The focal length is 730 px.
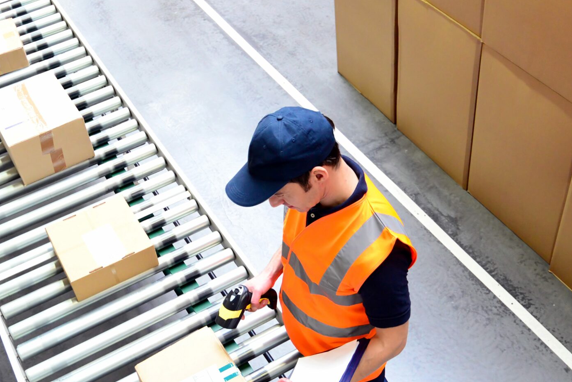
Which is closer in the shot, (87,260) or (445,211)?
(87,260)

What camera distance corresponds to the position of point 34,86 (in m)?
4.45

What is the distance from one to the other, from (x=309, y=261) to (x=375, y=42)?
318cm

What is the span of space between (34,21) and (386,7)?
261 centimetres

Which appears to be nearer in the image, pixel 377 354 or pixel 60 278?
pixel 377 354

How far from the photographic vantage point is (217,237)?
3.78 metres

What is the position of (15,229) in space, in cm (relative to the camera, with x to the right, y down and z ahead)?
(-147, 21, 398)

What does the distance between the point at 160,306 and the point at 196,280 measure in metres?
0.35

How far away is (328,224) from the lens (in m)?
2.38

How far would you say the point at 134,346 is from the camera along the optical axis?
347 cm

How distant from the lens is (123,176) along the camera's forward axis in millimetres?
4215

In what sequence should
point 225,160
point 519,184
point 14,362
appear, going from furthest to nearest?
point 225,160 > point 519,184 > point 14,362

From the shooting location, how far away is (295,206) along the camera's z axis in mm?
2359

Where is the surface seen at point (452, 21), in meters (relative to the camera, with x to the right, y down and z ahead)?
(1.02, -1.04, 4.44)

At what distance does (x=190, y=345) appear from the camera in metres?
3.06

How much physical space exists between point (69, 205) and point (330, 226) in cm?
214

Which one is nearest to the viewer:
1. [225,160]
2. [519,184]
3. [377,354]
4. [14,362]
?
[377,354]

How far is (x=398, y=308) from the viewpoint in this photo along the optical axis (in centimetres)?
238

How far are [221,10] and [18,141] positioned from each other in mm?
3400

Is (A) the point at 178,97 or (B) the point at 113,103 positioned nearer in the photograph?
(B) the point at 113,103

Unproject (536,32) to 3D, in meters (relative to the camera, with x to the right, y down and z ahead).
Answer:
(1.31, -0.83, 3.78)

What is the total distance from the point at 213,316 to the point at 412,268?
1660 millimetres

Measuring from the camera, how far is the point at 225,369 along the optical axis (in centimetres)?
294
